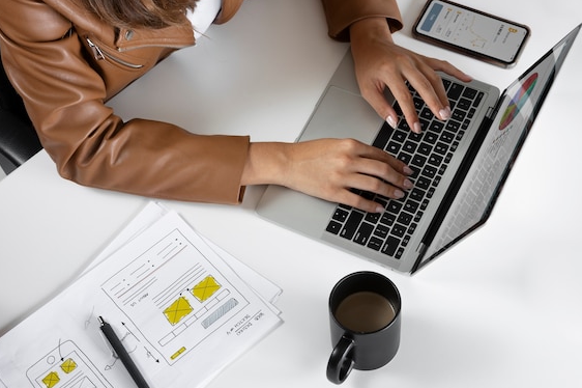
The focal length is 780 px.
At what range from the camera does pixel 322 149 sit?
1.10 metres

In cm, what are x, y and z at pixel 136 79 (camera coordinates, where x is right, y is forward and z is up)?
(-24, 122, 18)

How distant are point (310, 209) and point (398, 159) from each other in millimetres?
147

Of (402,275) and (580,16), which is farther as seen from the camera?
(580,16)

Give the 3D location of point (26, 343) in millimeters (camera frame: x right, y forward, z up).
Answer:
(-339, 992, -192)

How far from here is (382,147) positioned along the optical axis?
3.70 ft

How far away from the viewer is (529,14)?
1.22 metres

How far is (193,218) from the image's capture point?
3.58 feet

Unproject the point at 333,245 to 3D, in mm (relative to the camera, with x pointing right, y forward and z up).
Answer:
(57, 1037, -68)

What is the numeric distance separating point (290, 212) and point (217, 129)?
0.18m

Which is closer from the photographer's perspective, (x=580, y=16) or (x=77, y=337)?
(x=77, y=337)

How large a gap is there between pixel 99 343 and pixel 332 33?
1.94 feet

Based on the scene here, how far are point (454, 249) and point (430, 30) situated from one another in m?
0.38

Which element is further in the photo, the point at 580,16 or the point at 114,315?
the point at 580,16

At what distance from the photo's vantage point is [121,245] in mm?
1068

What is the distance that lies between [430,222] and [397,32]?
1.17 feet

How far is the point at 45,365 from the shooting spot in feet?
3.20

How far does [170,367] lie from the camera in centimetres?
97

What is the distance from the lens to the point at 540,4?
4.03 feet

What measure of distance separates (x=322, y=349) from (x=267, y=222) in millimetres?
203

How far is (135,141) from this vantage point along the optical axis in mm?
1108
